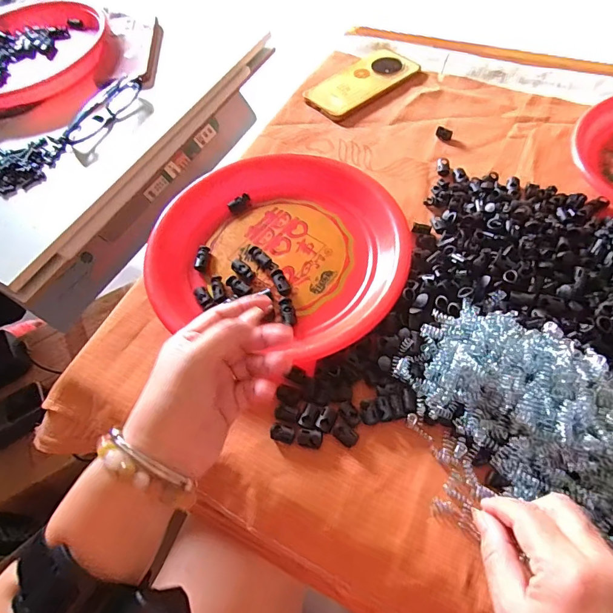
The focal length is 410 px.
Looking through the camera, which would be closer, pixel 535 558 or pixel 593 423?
pixel 535 558

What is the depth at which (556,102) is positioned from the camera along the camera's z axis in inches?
20.73

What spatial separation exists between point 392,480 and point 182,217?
1.097ft

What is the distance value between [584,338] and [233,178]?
37.5cm

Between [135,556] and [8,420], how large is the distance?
0.525 m

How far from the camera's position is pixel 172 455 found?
249 mm

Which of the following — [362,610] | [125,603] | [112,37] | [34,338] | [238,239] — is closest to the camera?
[125,603]

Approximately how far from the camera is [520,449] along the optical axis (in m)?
0.300

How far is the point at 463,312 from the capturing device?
1.123ft

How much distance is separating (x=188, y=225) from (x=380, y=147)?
0.256 meters

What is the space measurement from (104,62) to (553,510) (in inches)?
29.27

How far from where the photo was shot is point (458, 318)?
33.9 cm

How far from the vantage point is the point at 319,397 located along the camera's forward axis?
34.5 centimetres

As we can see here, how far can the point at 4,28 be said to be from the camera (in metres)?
0.663

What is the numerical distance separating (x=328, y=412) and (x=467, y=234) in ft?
0.721

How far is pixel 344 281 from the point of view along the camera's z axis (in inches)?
16.21

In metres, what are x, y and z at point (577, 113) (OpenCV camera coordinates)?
(0.335, -0.238, 0.509)

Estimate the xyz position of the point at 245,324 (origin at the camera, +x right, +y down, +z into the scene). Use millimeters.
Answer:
(-42, 12, 288)

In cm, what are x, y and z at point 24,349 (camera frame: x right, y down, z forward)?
(-49.7, 7.6, 72.6)

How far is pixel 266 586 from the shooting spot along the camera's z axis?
342mm

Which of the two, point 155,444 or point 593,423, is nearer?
point 155,444

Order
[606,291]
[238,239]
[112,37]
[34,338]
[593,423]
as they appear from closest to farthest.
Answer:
[593,423], [606,291], [238,239], [112,37], [34,338]

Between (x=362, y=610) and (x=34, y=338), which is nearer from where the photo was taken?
(x=362, y=610)
